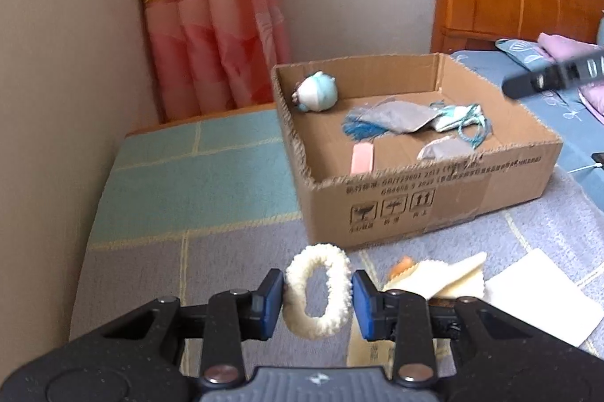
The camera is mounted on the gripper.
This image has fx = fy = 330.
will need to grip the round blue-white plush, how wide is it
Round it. 0.05 metres
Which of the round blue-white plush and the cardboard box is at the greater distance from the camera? the round blue-white plush
